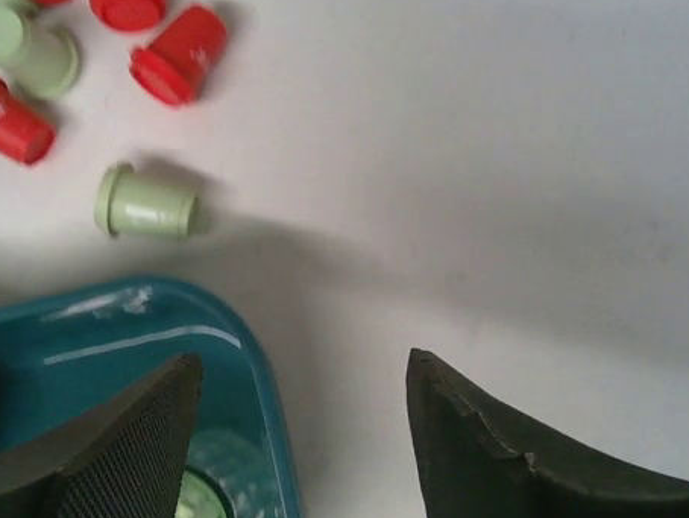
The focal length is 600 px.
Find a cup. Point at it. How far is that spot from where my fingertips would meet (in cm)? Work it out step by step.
Where the fingertips would meet: pixel (280, 371), depth ~ 14.9 cm
Cup: pixel (172, 67), depth ~ 26.9 cm
Ahead = object depth - fingertip depth = 26.9 - 14.9 = 12.0 cm
Right of the fingertips ~ -5.4 cm
Down from the fingertips ~ -12.2 cm
Total distance = sqrt(ahead**2 + right**2 + down**2) = sqrt(12.0**2 + (-5.4)**2 + (-12.2)**2) = 17.9 cm
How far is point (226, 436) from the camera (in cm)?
27.8
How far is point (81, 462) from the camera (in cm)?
8.1
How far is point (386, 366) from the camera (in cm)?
27.3
